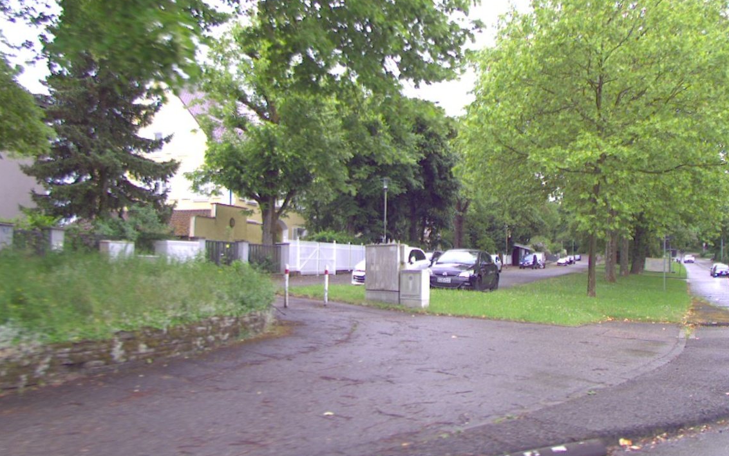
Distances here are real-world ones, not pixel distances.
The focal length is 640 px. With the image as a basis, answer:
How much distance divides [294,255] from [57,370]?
955 inches

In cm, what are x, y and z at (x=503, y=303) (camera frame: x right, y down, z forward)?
(351, 182, 1601)

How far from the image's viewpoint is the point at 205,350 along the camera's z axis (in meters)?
8.16

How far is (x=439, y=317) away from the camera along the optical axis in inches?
531

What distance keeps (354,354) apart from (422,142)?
126ft

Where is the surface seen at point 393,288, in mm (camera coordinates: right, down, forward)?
(707, 1429, 15624)

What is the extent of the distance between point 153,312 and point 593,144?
1415cm

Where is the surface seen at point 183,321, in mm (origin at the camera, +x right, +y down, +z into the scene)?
(-2220, 1113, 7871)

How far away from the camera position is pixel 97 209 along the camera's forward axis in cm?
2266

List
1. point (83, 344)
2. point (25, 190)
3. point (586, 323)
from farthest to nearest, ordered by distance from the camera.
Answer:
point (25, 190) > point (586, 323) > point (83, 344)

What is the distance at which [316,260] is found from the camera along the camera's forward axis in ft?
108

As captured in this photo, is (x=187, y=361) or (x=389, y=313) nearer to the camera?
(x=187, y=361)

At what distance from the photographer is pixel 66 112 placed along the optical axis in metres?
21.5

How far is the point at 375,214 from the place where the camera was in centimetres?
4372

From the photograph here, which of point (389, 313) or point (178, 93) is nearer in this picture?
point (178, 93)

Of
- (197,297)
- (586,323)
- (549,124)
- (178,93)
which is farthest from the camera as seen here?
(549,124)

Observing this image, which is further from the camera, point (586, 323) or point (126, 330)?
point (586, 323)

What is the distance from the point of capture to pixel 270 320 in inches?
432

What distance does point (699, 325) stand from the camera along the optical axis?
15.6m

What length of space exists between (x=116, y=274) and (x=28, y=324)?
2.93m

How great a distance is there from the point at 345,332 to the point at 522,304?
6838 millimetres

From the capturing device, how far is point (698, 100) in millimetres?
20485

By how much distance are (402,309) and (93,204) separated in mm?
12667
